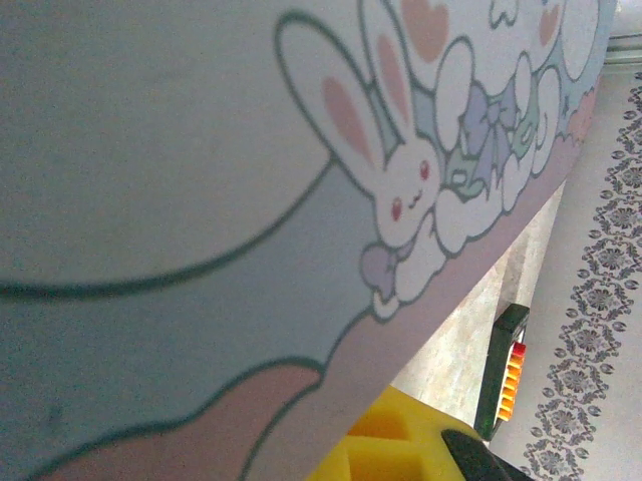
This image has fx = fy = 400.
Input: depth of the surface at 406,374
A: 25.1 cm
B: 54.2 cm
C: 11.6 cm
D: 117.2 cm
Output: A
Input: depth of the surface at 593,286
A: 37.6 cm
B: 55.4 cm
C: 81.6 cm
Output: B
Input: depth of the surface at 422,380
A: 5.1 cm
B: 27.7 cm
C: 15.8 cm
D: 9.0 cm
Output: B
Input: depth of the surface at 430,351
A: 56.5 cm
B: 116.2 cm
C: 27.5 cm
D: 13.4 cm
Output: C
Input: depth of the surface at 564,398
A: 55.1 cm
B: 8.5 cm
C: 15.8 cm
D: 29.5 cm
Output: A
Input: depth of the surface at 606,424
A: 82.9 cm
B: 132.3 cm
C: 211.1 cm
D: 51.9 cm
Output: D
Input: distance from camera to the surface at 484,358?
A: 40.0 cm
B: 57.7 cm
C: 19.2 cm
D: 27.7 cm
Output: A
